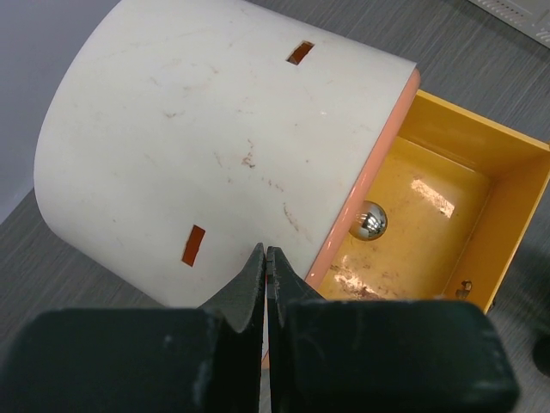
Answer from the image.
Query: Compute the depth of the cream box @ (215,129) in camera coordinates. Measure in m. Return JSON.
Result: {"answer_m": 0.148}
Query: What's the camera depth reading for the silver knob @ (371,219) in m? Return JSON.
Result: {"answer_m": 0.183}
Query: Between the spot at (162,238) and the spot at (524,319), what's closest to the camera? Return JSON.
Result: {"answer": "spot at (162,238)"}
Query: Which sits in front relative to the camera, the spot at (24,260) or the spot at (119,93)? Return JSON.
Result: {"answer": "spot at (119,93)"}
Query: Can you measure the silver knob @ (371,219) to the cream box @ (215,129) in m? Return JSON.
Result: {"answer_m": 0.095}
Query: How far away from the viewer does the spot at (232,188) sit in m? Return JSON.
Result: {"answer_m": 0.147}
Query: depth check: the spot at (245,126) vs the spot at (518,83), which is farther
Return JSON.
Result: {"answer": "spot at (518,83)"}
Query: What is the distance between the spot at (232,188) and the spot at (245,126), measured point to point in m? Return JSON.
Result: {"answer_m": 0.028}
